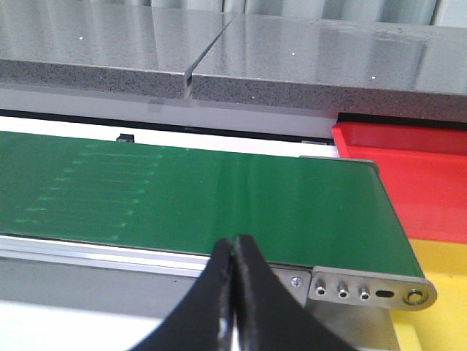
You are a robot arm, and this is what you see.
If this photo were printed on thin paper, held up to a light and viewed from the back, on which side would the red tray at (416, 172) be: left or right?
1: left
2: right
1
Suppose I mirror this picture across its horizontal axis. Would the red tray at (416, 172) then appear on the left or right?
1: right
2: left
1
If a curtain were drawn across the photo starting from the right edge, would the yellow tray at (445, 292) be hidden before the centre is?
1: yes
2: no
1
